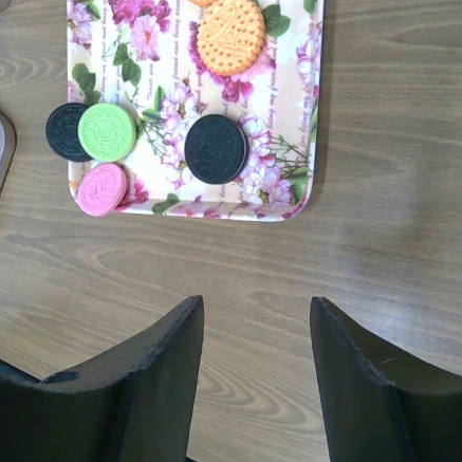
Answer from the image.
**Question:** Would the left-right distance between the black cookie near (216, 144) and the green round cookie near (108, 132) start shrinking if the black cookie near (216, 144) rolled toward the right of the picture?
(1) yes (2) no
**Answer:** 2

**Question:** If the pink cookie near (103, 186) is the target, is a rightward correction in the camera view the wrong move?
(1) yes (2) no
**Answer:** 1

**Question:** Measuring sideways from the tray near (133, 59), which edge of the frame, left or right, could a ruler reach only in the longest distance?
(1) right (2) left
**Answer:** 1

